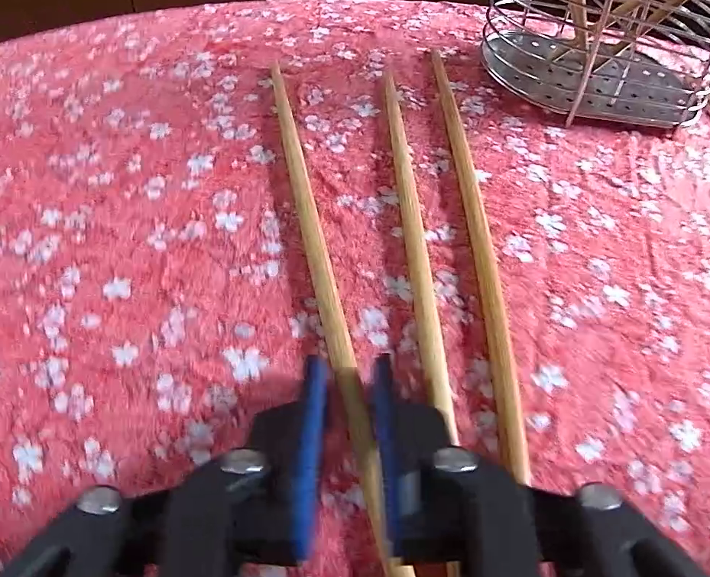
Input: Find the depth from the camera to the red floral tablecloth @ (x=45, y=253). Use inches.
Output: 6.0
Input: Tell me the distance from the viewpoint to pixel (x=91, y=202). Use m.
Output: 0.167
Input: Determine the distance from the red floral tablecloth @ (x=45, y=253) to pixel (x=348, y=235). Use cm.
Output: 11.6
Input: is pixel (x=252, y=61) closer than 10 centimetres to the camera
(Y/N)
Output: N
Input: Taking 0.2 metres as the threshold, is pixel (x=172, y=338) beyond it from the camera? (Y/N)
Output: N
